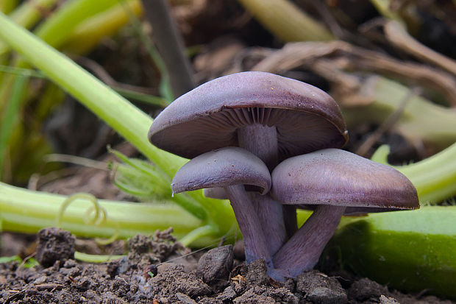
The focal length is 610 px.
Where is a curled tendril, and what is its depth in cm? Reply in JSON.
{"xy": [87, 218], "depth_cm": 29.1}
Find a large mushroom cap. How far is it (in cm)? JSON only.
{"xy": [246, 108], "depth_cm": 21.9}
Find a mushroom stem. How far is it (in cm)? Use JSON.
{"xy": [265, 203], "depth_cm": 23.5}
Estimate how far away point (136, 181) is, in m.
0.29
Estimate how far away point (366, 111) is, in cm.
38.0
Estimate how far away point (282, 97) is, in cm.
20.1
